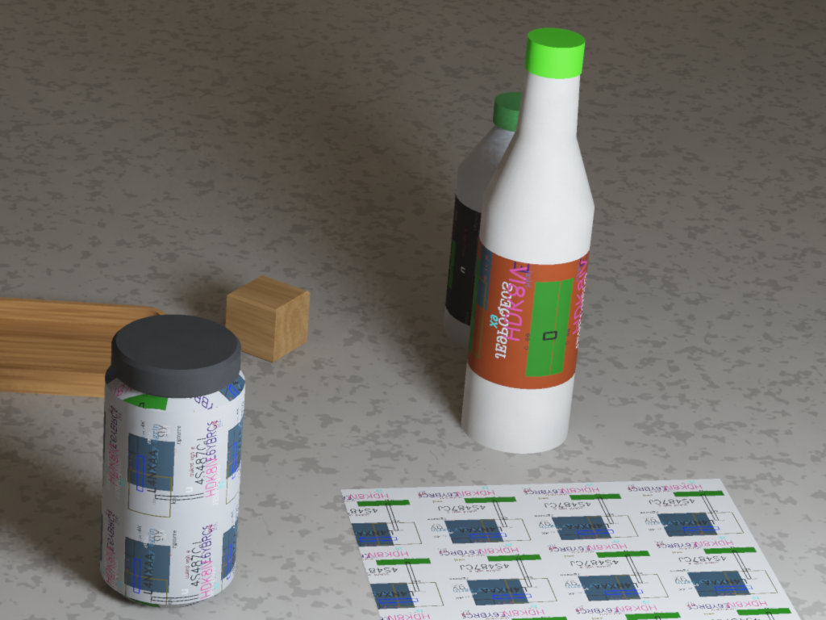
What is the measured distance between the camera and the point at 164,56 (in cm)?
189.4

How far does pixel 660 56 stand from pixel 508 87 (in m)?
0.152

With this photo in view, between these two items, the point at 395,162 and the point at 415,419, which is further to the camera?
the point at 395,162

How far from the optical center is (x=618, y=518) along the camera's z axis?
1338 millimetres

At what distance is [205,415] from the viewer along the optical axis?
118.1cm

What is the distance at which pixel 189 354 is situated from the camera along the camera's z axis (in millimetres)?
1185

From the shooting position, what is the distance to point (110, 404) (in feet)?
3.909

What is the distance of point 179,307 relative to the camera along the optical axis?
59.89 inches

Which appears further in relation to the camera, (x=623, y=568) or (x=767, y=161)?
(x=767, y=161)

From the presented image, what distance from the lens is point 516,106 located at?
145.5 cm

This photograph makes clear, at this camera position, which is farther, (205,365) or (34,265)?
(34,265)

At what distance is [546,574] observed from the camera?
1.283 meters

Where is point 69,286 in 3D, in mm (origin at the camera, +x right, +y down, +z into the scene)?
(-208, -14, 1535)

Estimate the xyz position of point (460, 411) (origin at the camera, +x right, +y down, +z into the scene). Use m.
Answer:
(0.027, 0.057, 1.432)

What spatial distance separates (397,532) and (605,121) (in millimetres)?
611

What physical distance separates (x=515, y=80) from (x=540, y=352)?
574 mm

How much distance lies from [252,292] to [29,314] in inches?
5.22
